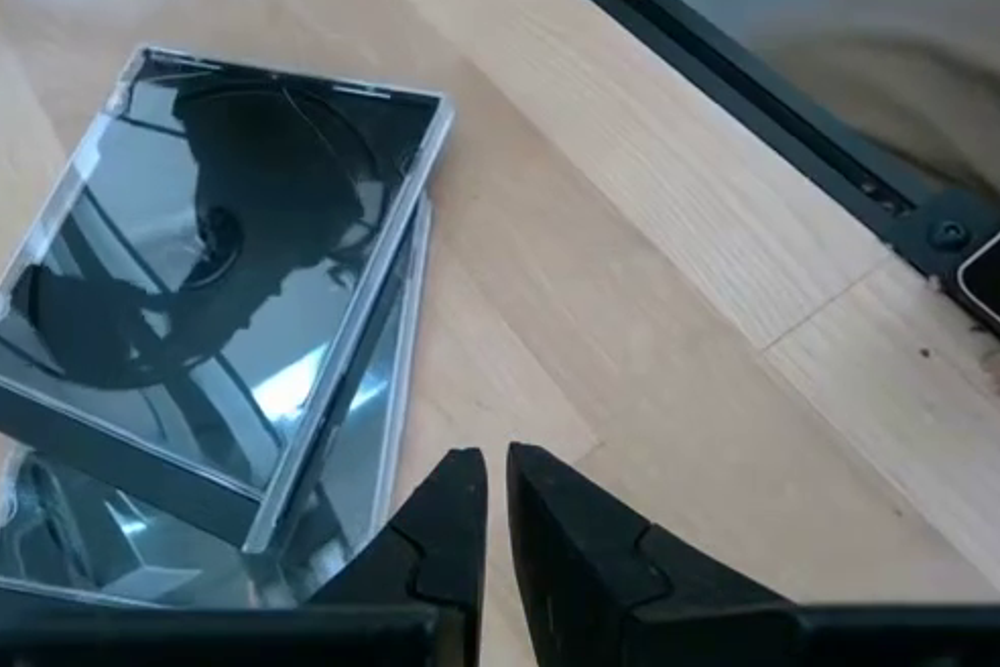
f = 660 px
<question>What is the forward (approach-axis) distance from the jaw tips to the case at x=153, y=358?</question>
<answer>It's 7.8 cm.</answer>
<question>How far left or right should I steer the arm to line up with the case at x=153, y=358?</question>
<answer>Roughly 8.9 cm left for the case at x=153, y=358.</answer>
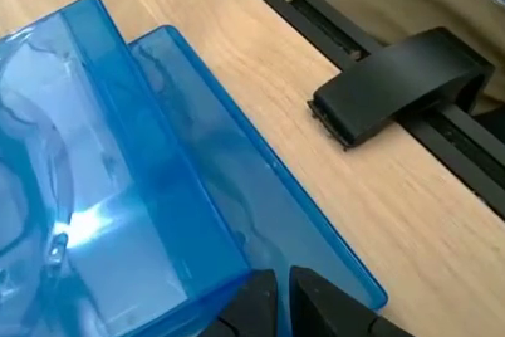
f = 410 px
<question>What is the forward (approach-axis) distance from the jaw tips to the blue case at x=38, y=250?</question>
<answer>It's 0.6 cm.</answer>
<question>How far left or right should I steer the arm to line up with the blue case at x=38, y=250?</question>
<answer>Roughly 6.7 cm left for the blue case at x=38, y=250.</answer>
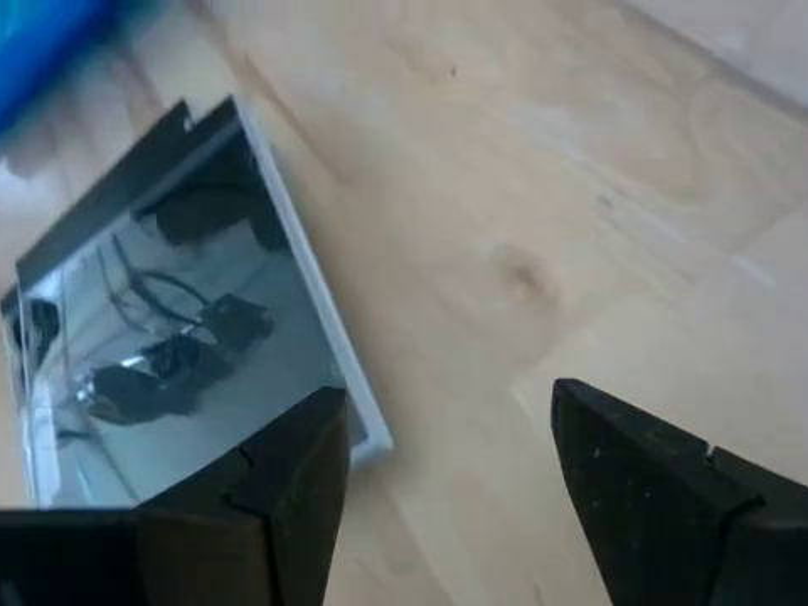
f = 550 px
<question>What is the forward (approach-axis) distance from the jaw tips to the blue case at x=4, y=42?</question>
<answer>It's 22.8 cm.</answer>
<question>How far left or right should I steer the arm to line up with the blue case?</question>
<answer>Roughly 22.6 cm left for the blue case.</answer>
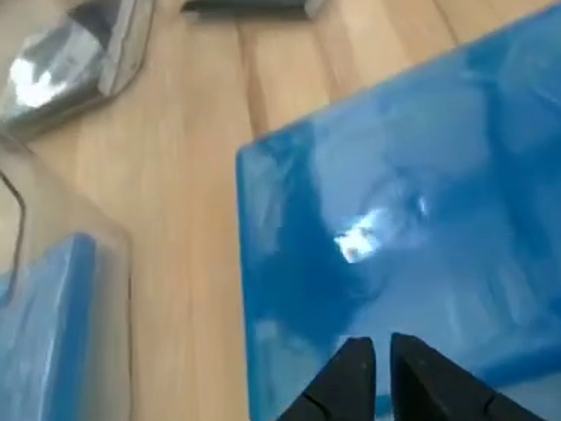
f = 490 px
<question>What is the forward (approach-axis) distance from the jaw tips to the blue case at x=519, y=211?</question>
<answer>It's 5.8 cm.</answer>
<question>How far left or right should I steer the arm to line up with the blue case at x=519, y=211?</question>
<answer>Roughly 5.1 cm right for the blue case at x=519, y=211.</answer>
